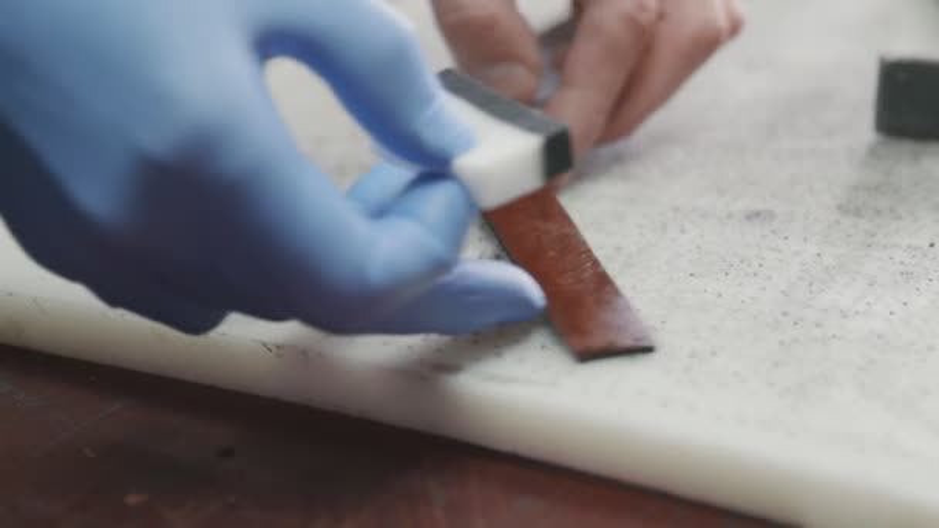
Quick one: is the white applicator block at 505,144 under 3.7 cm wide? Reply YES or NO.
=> YES
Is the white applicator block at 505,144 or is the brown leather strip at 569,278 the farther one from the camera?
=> The brown leather strip
